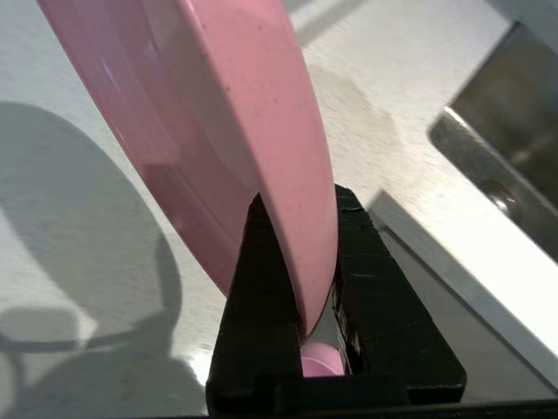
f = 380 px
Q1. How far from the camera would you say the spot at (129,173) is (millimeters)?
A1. Estimated at 318 mm.

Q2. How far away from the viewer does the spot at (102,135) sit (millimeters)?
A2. About 323 mm.

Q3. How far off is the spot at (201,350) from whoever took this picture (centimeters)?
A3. It's about 29.1 cm away.

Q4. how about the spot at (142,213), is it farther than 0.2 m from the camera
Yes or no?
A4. Yes

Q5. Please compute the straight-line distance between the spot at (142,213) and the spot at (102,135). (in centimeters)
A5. Looks like 7.9 cm.

